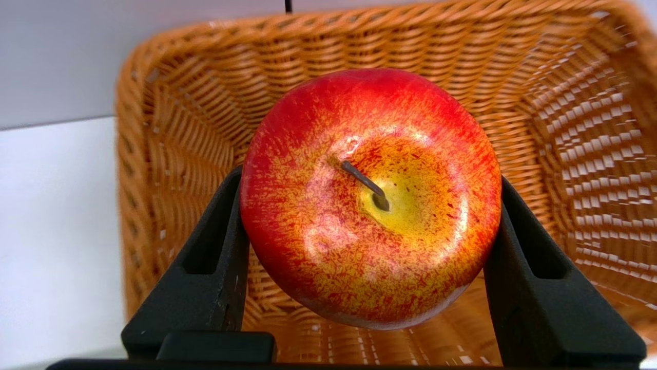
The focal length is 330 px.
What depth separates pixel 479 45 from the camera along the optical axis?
0.670 ft

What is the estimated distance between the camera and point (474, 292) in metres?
0.215

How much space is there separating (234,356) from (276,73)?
171 mm

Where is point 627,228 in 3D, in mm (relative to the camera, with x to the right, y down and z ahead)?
(180, 25, 201)

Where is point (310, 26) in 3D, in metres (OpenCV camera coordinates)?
(-0.011, -0.084, 0.174)

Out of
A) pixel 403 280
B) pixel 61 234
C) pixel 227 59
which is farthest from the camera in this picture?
pixel 61 234

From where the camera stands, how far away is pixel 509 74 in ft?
0.759

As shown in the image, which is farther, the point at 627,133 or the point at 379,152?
the point at 627,133

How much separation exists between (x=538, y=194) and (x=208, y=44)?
24.1 cm

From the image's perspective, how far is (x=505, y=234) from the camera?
0.086 metres

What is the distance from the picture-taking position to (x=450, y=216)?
0.264 ft

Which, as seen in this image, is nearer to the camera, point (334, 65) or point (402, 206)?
point (402, 206)

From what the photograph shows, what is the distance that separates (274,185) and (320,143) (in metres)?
0.015

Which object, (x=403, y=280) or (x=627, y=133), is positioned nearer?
(x=403, y=280)

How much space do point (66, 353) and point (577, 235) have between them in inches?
13.66

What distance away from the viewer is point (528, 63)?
22.4cm

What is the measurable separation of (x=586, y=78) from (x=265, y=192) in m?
0.237

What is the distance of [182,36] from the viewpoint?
168 mm

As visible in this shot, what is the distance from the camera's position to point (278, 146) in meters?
0.085

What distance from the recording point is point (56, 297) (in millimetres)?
217

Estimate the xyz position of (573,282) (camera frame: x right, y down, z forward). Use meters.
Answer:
(0.053, 0.021, 0.073)

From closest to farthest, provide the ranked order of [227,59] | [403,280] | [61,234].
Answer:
[403,280] < [227,59] < [61,234]

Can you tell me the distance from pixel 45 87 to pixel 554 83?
0.331 meters
